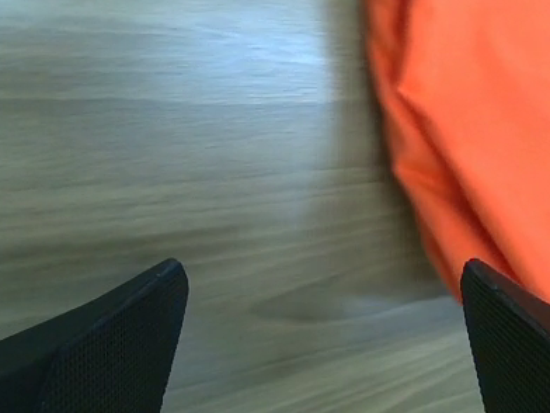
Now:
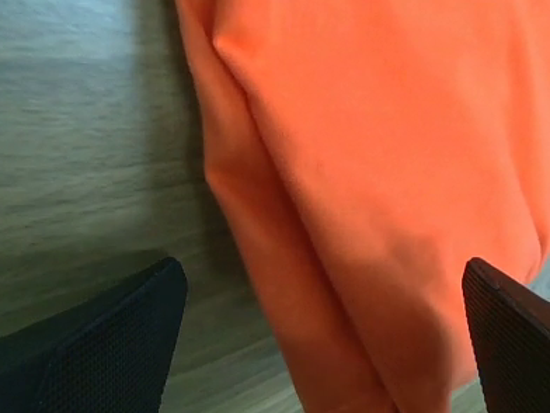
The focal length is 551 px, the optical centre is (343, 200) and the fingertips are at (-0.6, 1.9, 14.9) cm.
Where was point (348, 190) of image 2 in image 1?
[494, 186]
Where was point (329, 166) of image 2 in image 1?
[479, 169]
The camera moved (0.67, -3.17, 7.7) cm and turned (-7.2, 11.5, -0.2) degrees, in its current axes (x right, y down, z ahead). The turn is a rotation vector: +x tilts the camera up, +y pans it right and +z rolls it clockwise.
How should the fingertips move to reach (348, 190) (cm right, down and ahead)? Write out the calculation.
In image 1: (494, 186)
Lens distortion: small
Without the rotation = (494, 186) rotated by (7.2, -11.5, 0.2) degrees = (381, 118)
Shift in y = 118 - 190 = -72 px
Pixels from centre = 118 - 200 = -82 px
Depth = (focal length · move down - pixels from centre · move ahead) / shift = (551 · (-3.17) - (-82) · 7.7) / (-72) = (-1746.67 - (-631.4)) / (-72) = -1115.27 / (-72) = 15.5 cm
Right of the camera = (x - centre x) · depth / focal length = (348 - 343) · 15.5 / 551 = 0.1 cm
Down from the camera = (y - centre y) · depth / focal length = (190 - 200) · 15.5 / 551 = -0.3 cm
From the fingertips = (right, down, depth) - fingertips = (0.1, -0.3, 15.5) - (-0.6, 1.9, 14.9) = (0.7, -2.2, 0.6) cm
Would closing now pinch that exact spot? no
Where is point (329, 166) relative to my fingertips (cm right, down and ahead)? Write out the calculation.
In image 1: (479, 169)
Lens distortion: small
Without the rotation = (479, 169) rotated by (7.2, -11.5, 0.2) degrees = (367, 101)
Shift in y = 101 - 166 = -65 px
Pixels from centre = 101 - 200 = -99 px
Depth = (focal length · move down - pixels from centre · move ahead) / shift = (551 · (-3.17) - (-99) · 7.7) / (-65) = (-1746.67 - (-762.3)) / (-65) = -984.37 / (-65) = 15.1 cm
Right of the camera = (x - centre x) · depth / focal length = (329 - 343) · 15.1 / 551 = -0.4 cm
Down from the camera = (y - centre y) · depth / focal length = (166 - 200) · 15.1 / 551 = -0.9 cm
From the fingertips = (right, down, depth) - fingertips = (-0.4, -0.9, 15.1) - (-0.6, 1.9, 14.9) = (0.2, -2.8, 0.2) cm
Would closing now pinch that exact spot? no
